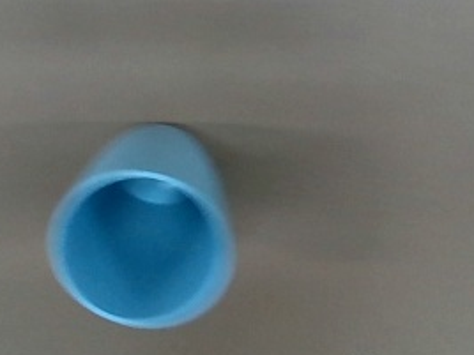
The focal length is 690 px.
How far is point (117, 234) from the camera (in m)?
0.39
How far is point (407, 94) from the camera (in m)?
0.39
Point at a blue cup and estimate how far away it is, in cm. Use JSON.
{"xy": [140, 234], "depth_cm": 39.3}
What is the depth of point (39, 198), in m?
0.41
